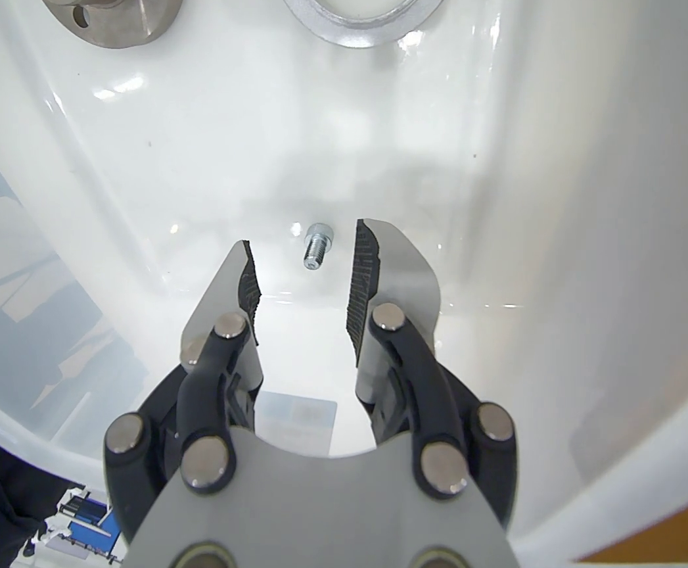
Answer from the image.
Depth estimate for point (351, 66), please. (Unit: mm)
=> The camera is 96mm from point (351, 66).
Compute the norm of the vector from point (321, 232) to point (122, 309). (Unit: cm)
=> roughly 16.6cm
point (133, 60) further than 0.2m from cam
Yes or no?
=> No.
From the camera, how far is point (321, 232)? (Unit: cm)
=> Depth: 14.3cm.
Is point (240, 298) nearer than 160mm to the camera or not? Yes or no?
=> Yes.
